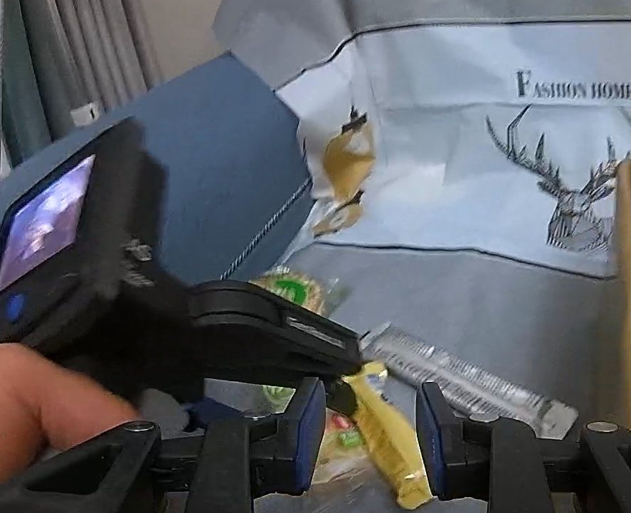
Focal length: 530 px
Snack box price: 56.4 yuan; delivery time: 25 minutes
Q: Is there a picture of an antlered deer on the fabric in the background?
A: Yes, there is.
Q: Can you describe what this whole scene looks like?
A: A hand holds a black gripper device with a small lit screen, and its tip is at a narrow yellow packet. Other wrapped items lie nearby on a grey fabric surface, with a blue padded piece and a white printed fabric panel behind. Two more dark gripper fingers reach in from the bottom of the view.
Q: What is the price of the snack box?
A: The snack box costs 56.4 yuan.
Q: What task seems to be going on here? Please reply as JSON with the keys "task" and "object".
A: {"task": "picking up or handling a packet with a hand-held gripper", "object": "narrow yellow packet"}
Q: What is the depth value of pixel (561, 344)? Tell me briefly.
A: It's 13.1 inches away.
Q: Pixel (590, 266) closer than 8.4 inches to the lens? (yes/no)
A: No.
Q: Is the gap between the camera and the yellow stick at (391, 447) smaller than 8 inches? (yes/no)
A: No.
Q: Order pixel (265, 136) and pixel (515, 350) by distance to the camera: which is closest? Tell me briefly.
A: Pixel (515, 350) is in front.
